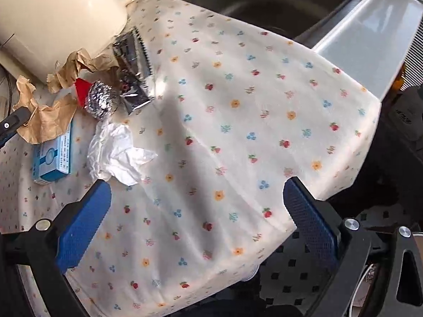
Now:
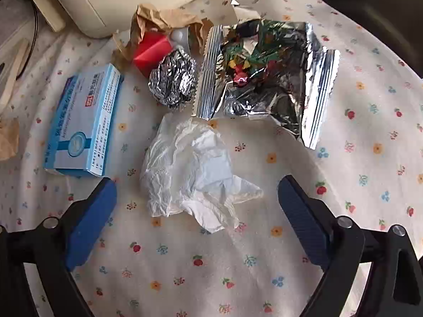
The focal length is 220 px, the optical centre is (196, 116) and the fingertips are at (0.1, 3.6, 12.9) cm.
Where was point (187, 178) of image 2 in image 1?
[107, 153]
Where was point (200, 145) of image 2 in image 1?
[115, 134]
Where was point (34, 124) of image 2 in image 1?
[23, 156]
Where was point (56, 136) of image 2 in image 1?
[37, 157]
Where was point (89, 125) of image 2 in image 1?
[55, 142]
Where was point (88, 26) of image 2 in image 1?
[46, 78]
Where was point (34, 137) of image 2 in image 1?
[24, 166]
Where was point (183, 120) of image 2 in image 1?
[105, 123]
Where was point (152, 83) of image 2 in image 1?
[87, 106]
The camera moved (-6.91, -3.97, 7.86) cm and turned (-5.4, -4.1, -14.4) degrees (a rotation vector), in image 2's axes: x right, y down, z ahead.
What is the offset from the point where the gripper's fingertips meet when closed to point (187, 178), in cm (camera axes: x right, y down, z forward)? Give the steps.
Match in image 1: (107, 153)
Lens distortion: small
Corrected for the turn = (107, 153) rotated by (5.4, 4.1, 14.4) degrees = (122, 111)
Shift in y = 111 − 178 = -67 px
Pixels from centre = 111 − 116 = -5 px
Depth = (focal length × move down − pixels from centre × move ahead) / shift = (220 × (-3.97) − (-5) × 7.86) / (-67) = (-873.4 − (-39.3)) / (-67) = -834.1 / (-67) = 12.4 cm
Right of the camera = (x − centre x) × depth / focal length = (187 − 196) × 12.4 / 220 = -0.5 cm
Down from the camera = (y − centre y) × depth / focal length = (178 − 116) × 12.4 / 220 = 3.5 cm
From the fingertips = (right, down, depth) − fingertips = (-0.5, 3.5, 12.4) − (0.1, 3.6, 12.9) = (-0.6, -0.1, -0.5) cm
Is that point where the fingertips would close? yes
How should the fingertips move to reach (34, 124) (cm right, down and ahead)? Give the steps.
Match in image 1: (23, 156)
Lens distortion: too large to triangulate
Depth ≈ 21.7 cm
Right of the camera ≈ -19.9 cm
Down from the camera ≈ 0.9 cm
From the fingertips = (right, down, depth) − fingertips = (-19.9, 0.9, 21.7) − (0.1, 3.6, 12.9) = (-20.0, -2.7, 8.8) cm
Is that point where the fingertips would close? no
